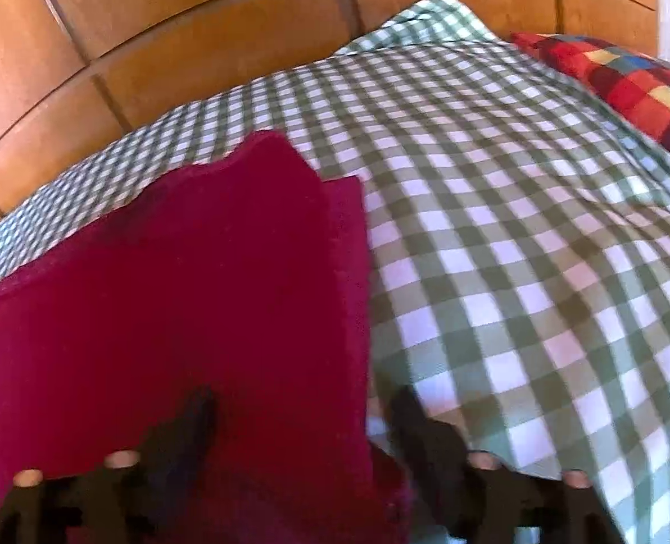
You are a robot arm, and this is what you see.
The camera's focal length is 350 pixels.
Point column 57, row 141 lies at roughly 43.2 cm from the camera.
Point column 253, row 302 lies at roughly 14.5 cm from the camera.
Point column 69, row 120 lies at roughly 41.8 cm from the camera.
